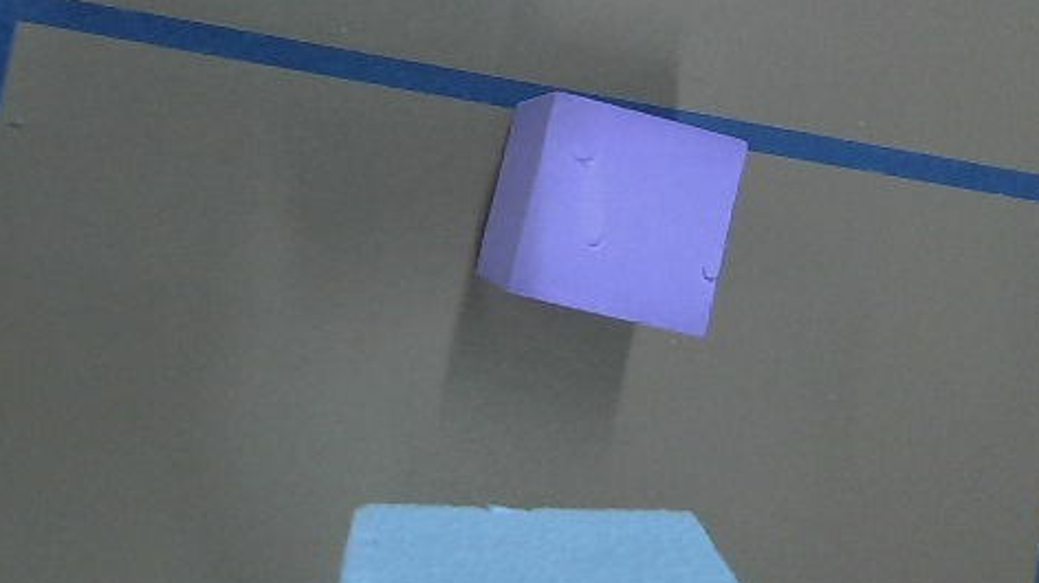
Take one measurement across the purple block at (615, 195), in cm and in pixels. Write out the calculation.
Physical size: about 6.0 cm
Endpoints: (588, 310), (636, 112)
Size in the image = sqrt((636 - 588)^2 + (310 - 112)^2) = 204 px
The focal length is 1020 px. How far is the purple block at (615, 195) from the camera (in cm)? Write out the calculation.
Distance = focal length * physical size / size in the image = 1020 * 6.0 / 204 = 30.0 cm
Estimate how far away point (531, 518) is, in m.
0.159
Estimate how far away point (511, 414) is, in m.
0.352
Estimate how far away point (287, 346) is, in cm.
34.1
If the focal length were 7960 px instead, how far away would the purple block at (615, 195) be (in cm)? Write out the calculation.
Distance = focal length * physical size / size in the image = 7960 * 6.0 / 204 = 234.1 cm
